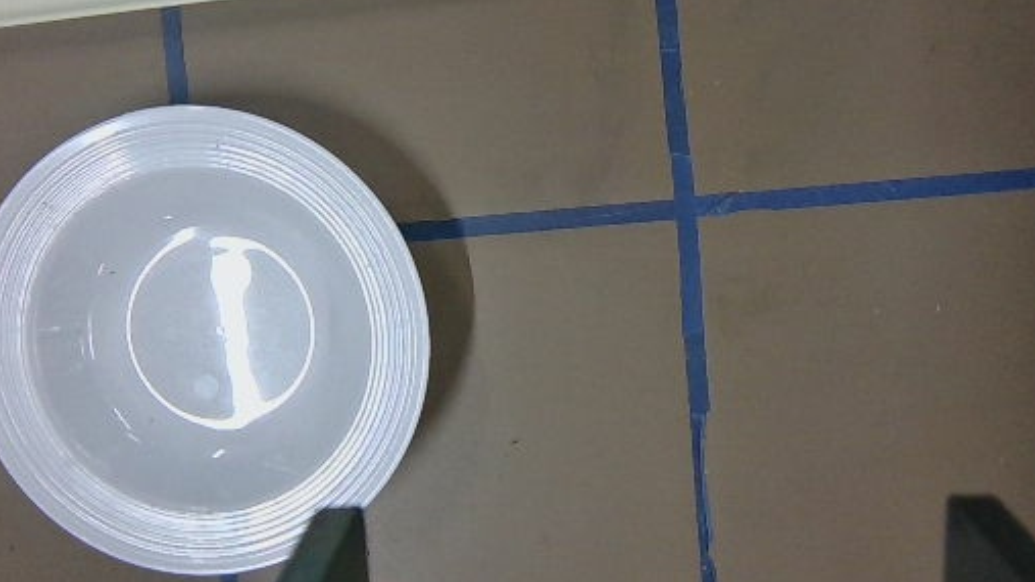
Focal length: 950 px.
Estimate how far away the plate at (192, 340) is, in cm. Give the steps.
True span ≈ 22.4 cm
Edges: (4, 465), (384, 211)
Span in the image = sqrt((384 - 4)^2 + (465 - 211)^2) = 457 px
Distance from the camera = focal length * true span / span in the image = 950 * 22.4 / 457 = 46.6 cm
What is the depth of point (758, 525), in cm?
47.9
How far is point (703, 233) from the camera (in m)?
0.469
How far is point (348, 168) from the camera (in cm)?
44.2
